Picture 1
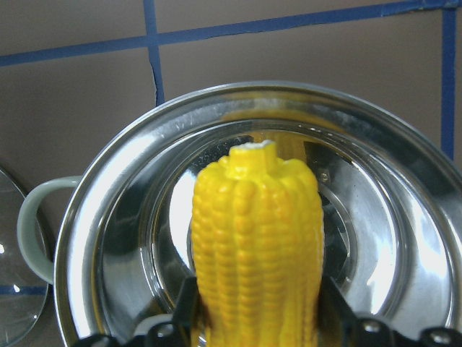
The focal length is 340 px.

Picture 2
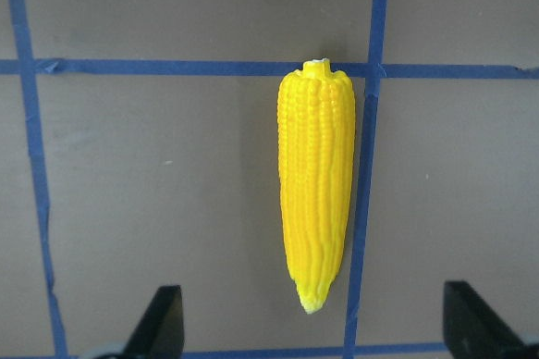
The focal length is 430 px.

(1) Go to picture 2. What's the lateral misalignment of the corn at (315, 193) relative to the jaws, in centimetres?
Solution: 1.1 centimetres to the right
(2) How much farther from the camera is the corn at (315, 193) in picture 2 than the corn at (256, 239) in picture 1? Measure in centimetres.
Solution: 14.7 centimetres
